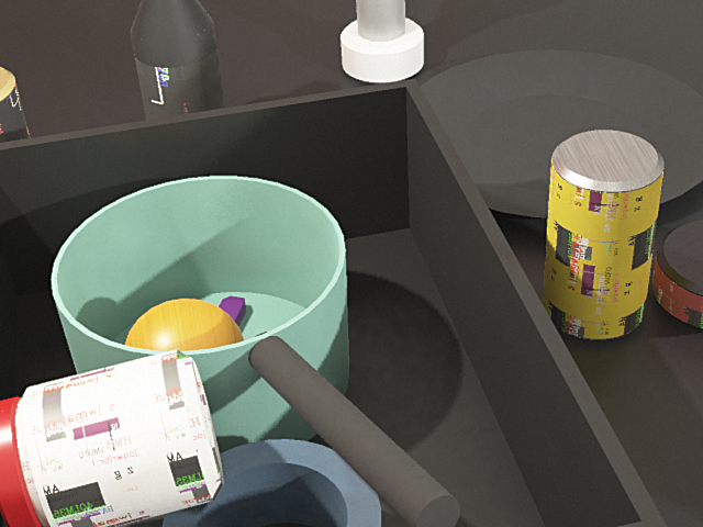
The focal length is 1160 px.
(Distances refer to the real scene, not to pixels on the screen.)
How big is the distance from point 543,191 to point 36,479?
0.473 m

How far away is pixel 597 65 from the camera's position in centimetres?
100.3

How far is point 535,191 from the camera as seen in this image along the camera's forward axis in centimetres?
87.4

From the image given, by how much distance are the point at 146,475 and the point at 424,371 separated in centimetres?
23.6

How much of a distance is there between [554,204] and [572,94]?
1.007 feet

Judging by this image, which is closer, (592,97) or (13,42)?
(592,97)

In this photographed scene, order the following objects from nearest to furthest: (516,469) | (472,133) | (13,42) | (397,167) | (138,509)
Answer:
1. (138,509)
2. (516,469)
3. (397,167)
4. (472,133)
5. (13,42)

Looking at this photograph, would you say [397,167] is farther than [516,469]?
Yes

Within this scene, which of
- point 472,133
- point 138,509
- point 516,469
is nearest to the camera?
point 138,509

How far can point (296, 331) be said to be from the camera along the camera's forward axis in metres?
0.629

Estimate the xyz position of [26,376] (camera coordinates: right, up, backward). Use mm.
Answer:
(-207, -72, -742)

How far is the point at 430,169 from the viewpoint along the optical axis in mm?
750

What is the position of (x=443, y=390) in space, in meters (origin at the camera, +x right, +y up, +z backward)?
(0.056, -0.078, -0.713)

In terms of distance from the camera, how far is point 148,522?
0.642 metres

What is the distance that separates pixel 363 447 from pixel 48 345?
318mm

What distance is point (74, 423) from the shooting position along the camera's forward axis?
21.23 inches

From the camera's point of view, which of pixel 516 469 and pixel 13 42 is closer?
pixel 516 469

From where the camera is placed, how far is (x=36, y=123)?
1.003 meters

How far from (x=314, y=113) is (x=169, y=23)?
144 millimetres

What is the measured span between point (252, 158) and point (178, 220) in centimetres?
6.9

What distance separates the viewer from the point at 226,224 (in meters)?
0.760

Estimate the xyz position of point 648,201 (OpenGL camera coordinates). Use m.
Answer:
(0.175, 0.036, -0.684)

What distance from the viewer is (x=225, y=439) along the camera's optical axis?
2.135 feet
